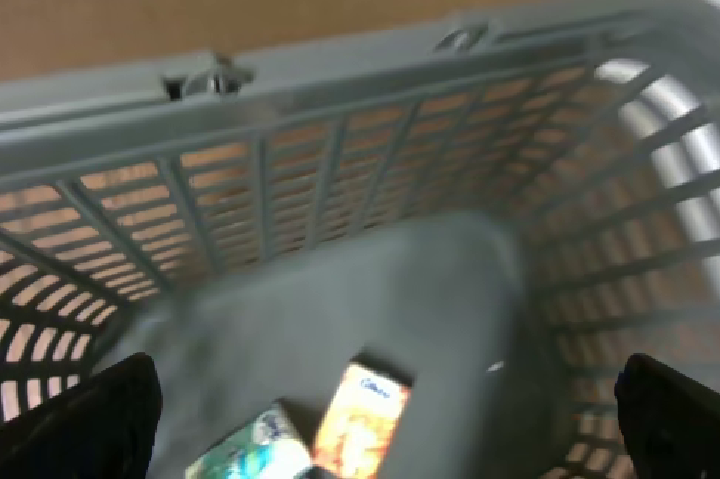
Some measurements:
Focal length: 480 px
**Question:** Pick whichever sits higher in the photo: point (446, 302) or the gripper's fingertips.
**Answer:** point (446, 302)

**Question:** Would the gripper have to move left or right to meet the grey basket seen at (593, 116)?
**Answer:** right

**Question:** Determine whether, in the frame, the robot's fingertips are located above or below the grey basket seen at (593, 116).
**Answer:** below

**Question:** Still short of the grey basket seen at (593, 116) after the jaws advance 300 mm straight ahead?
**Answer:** no

